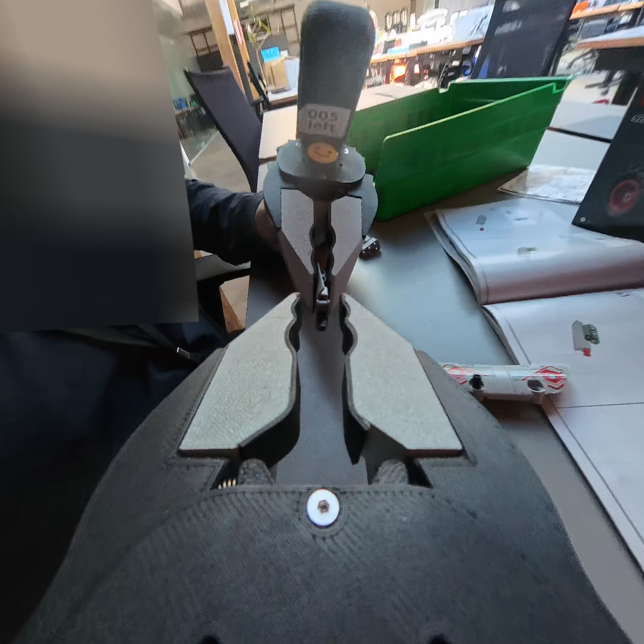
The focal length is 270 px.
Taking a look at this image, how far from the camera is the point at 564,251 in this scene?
0.761 ft

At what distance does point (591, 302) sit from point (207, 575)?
11.21 inches

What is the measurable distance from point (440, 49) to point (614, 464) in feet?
13.102

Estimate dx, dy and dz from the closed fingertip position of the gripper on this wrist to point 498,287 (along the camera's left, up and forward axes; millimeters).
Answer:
(-150, 15, 77)

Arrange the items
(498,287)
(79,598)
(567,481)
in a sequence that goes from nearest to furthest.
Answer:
1. (79,598)
2. (567,481)
3. (498,287)

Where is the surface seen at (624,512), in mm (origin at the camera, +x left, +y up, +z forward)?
(-142, -90, 127)

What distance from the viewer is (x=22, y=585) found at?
0.177 m

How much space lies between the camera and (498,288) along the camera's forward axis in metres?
0.229

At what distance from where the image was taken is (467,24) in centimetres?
251.6

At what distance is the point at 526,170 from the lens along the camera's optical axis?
1.352 feet

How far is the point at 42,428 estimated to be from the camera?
18.8cm

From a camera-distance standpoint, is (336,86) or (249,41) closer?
(336,86)

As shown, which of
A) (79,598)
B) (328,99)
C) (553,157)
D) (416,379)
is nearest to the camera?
(79,598)

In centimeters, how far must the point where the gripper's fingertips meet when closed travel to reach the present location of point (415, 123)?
52.1

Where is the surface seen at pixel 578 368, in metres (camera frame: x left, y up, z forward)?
(-0.169, -0.030, 0.178)

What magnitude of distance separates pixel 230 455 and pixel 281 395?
0.065 feet

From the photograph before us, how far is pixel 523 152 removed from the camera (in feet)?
1.287

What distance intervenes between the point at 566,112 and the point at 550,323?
2.263 ft

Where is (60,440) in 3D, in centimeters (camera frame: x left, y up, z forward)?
(18.9, -8.6, 19.5)

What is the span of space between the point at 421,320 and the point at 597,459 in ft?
0.438

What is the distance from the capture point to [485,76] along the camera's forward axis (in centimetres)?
136.4

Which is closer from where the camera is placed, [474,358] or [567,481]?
[567,481]

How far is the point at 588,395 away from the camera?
167mm

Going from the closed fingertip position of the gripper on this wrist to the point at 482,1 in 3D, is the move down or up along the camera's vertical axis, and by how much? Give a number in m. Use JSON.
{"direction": "up", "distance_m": 4.341}

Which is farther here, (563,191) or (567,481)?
(563,191)

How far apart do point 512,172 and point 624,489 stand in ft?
1.460

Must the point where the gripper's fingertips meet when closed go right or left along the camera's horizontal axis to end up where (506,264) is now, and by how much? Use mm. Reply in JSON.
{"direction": "right", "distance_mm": 161}
